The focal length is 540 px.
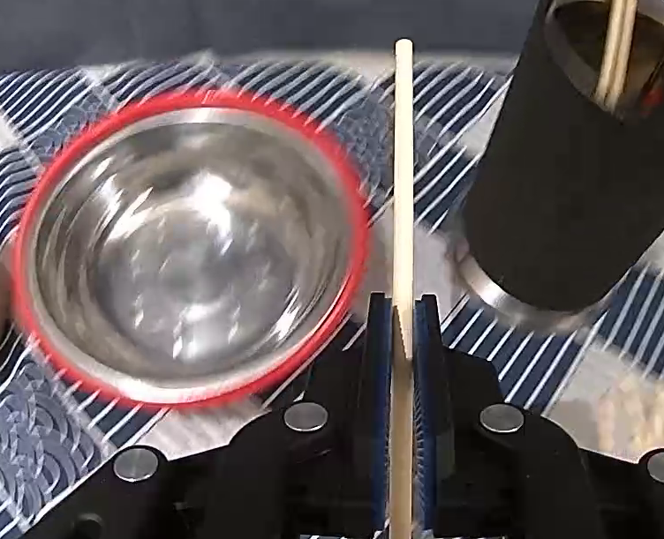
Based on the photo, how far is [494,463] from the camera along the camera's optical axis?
77 mm

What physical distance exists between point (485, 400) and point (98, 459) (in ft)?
0.774

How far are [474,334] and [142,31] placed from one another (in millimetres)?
316

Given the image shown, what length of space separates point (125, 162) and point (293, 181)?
99 millimetres

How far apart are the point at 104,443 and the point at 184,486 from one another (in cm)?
21.5

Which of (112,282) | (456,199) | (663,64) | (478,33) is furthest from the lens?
(478,33)

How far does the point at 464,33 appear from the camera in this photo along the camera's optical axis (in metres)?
0.381

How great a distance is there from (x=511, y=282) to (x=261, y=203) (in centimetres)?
14.3

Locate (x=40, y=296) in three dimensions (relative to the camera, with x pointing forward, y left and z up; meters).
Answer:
(0.237, 0.141, -0.018)

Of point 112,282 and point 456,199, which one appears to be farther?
point 456,199

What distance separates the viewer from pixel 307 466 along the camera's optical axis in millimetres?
79

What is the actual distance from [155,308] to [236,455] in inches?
8.82

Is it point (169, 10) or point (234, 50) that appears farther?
point (234, 50)

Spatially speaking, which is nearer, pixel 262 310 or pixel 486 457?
pixel 486 457

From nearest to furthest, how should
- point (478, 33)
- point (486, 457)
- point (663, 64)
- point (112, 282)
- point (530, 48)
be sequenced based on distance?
1. point (486, 457)
2. point (530, 48)
3. point (663, 64)
4. point (112, 282)
5. point (478, 33)

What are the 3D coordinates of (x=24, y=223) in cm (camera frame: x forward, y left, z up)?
(25.4, 16.3, 1.7)

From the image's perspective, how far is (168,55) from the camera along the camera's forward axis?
0.386 metres

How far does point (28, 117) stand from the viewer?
14.34 inches

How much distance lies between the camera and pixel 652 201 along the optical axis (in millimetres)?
197

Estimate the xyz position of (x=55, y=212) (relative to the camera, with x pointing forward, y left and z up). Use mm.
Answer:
(266, 150, 25)

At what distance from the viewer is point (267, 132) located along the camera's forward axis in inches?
11.48

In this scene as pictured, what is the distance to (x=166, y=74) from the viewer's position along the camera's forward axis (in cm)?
38.4

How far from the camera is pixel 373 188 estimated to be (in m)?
0.344
